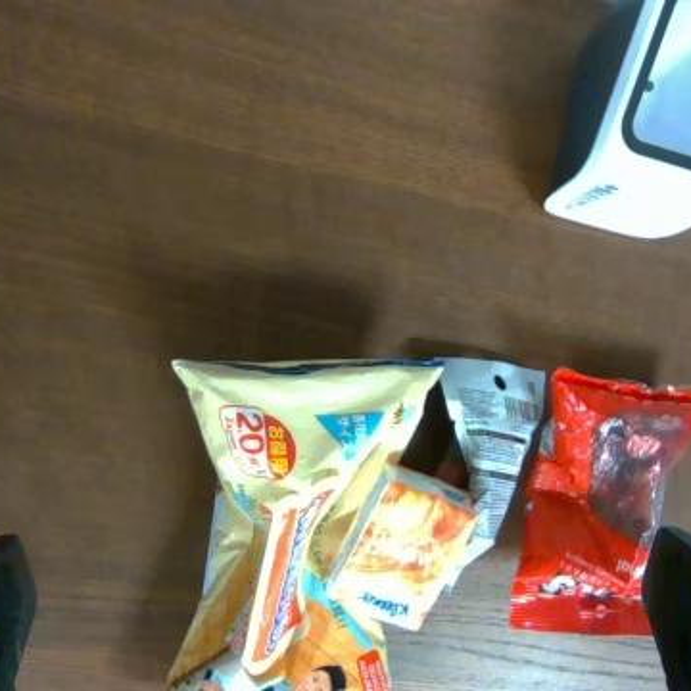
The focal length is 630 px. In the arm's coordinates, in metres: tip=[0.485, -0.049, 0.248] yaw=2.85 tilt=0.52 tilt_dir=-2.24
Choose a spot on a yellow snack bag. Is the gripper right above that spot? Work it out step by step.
Yellow snack bag: pixel (306, 423)
Spot straight below the gripper: (253, 432)
Gap right in the image ≈ 0.024 m
Gap up in the image ≈ 0.003 m
Image right, in the arm's axes = (cos(yaw), sin(yaw)) = (cos(2.85), sin(2.85)) = (-0.958, 0.287)
Image up, in the arm's axes = (-sin(yaw), cos(yaw)) = (-0.287, -0.958)
Move = gap right × image right + gap up × image up = 0.024 × (-0.958, 0.287) + 0.003 × (-0.287, -0.958) = (-0.024, 0.004) m
Target = tip + move = (0.485, -0.049) + (-0.024, 0.004) = (0.461, -0.045) m
Length of the move = √((-0.024)² + 0.004²) = 0.024 m
Lined up (within 0.02 m)? 0.024 ≥ 0.02, so no
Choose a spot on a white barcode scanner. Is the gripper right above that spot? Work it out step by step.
White barcode scanner: pixel (684, 58)
Spot straight below the gripper: (253, 432)
Gap right in the image ≈ 0.214 m
Gap up in the image ≈ 0.187 m
Image right, in the arm's axes = (cos(yaw), sin(yaw)) = (cos(2.85), sin(2.85)) = (-0.958, 0.287)
Image up, in the arm's axes = (-sin(yaw), cos(yaw)) = (-0.287, -0.958)
Move = gap right × image right + gap up × image up = 0.214 × (-0.958, 0.287) + 0.187 × (-0.287, -0.958) = (-0.259, -0.118) m
Target = tip + move = (0.485, -0.049) + (-0.259, -0.118) = (0.226, -0.167) m
Length of the move = √((-0.259)² + (-0.118)²) = 0.285 m
Lined up (within 0.02 m)? 0.285 ≥ 0.02, so no
